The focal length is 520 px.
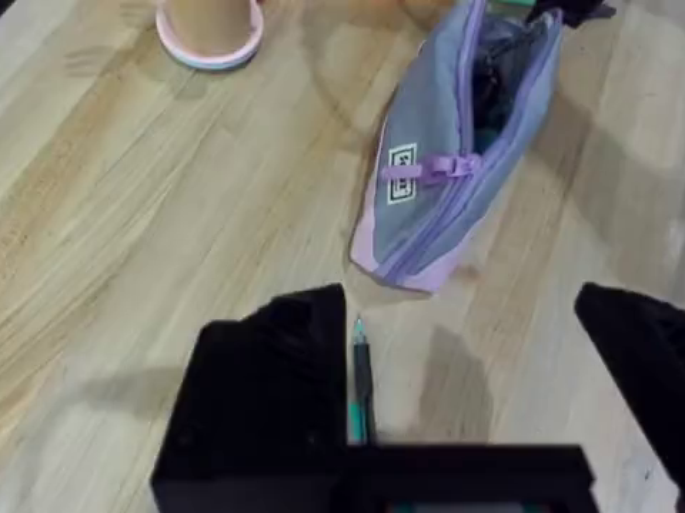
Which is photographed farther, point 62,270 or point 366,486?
point 62,270

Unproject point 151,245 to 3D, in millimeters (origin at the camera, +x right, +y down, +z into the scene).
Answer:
(-129, -7, 352)

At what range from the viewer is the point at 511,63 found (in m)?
0.39

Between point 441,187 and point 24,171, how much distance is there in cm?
27.9

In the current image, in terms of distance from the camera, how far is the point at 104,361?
0.32 m

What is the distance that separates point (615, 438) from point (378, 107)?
0.30 metres

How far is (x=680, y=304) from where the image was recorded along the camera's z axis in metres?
0.40

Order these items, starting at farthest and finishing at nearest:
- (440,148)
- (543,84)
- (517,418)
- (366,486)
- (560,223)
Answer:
1. (560,223)
2. (517,418)
3. (543,84)
4. (440,148)
5. (366,486)

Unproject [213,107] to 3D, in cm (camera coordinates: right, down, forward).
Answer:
(-9.7, -11.2, 39.3)

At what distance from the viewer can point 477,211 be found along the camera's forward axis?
328 mm

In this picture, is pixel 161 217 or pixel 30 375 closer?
pixel 30 375

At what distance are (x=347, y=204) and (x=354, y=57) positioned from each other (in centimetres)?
13.3

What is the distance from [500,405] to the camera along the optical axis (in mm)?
354

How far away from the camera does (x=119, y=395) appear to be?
31.9 centimetres

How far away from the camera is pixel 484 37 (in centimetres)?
39.4

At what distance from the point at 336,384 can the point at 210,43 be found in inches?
13.17

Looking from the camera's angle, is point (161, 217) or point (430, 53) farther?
point (161, 217)

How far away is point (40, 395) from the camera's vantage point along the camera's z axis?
0.31m

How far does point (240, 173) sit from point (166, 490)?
0.30 meters

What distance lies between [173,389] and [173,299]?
5.8 centimetres

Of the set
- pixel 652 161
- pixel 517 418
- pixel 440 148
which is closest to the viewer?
pixel 440 148

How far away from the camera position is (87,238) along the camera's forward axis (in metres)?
0.35

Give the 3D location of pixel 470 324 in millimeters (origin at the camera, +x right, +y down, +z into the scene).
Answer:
(91, 48, 369)
